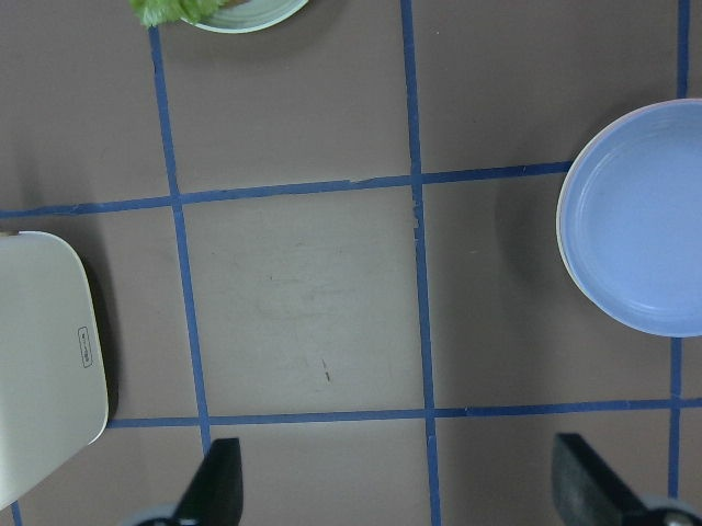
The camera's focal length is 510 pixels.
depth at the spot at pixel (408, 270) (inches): 20
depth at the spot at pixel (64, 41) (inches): 20
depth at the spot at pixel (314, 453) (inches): 21
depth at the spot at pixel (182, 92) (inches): 19
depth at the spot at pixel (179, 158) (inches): 20
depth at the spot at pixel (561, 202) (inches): 18
